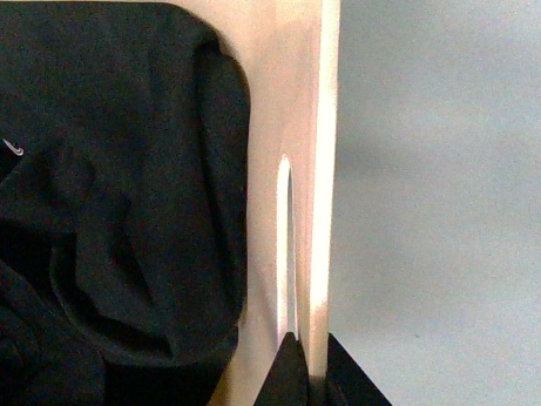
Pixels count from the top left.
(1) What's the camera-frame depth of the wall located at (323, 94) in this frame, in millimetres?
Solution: From the viewpoint of this photo, the wall located at (323, 94) is 74mm away.
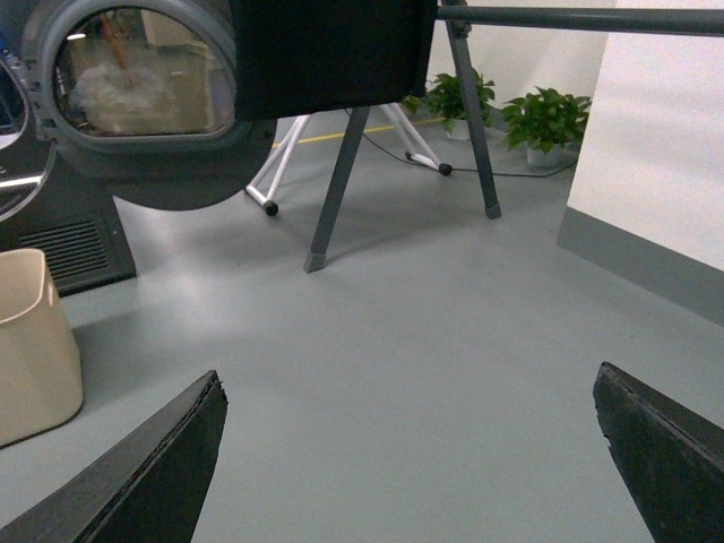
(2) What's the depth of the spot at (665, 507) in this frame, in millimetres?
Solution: From the viewpoint of this photo, the spot at (665, 507) is 79mm away.
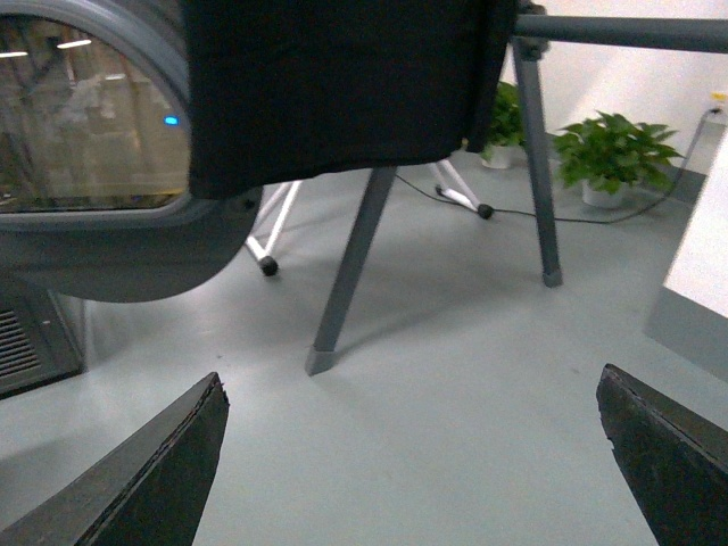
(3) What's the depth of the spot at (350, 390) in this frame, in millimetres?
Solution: From the viewpoint of this photo, the spot at (350, 390) is 862mm away.
